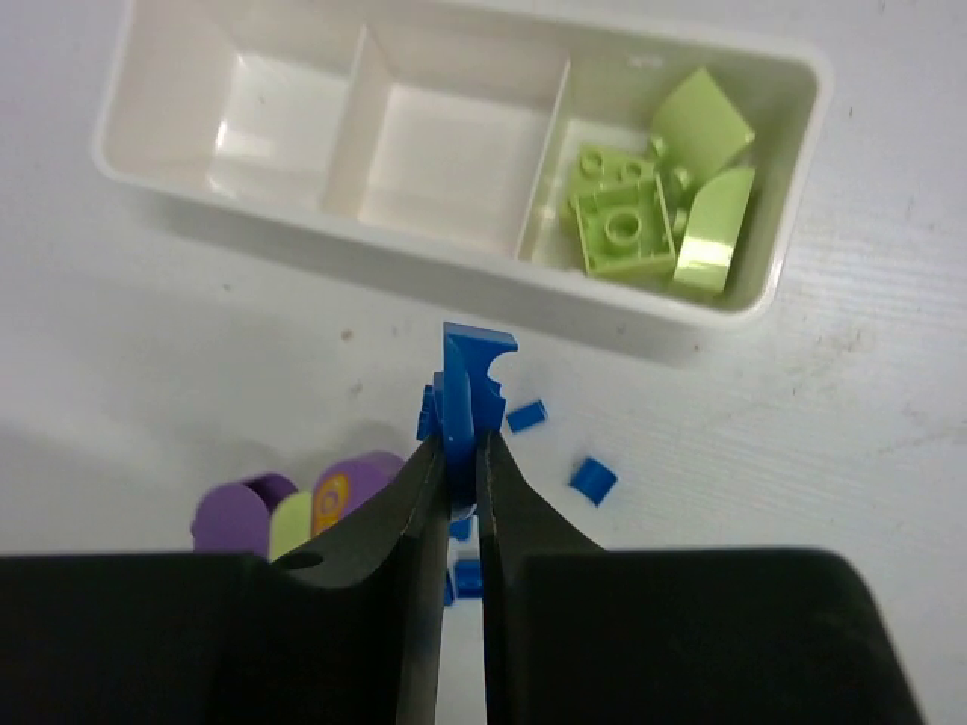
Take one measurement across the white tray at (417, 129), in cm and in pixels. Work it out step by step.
Actual size: about 27.1 cm
Edges: (109, 90), (802, 192)
Size in the image = sqrt((802 - 109)^2 + (192 - 90)^2) = 700 px
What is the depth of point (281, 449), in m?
0.294
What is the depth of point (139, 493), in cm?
31.0
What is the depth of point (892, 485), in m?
0.243
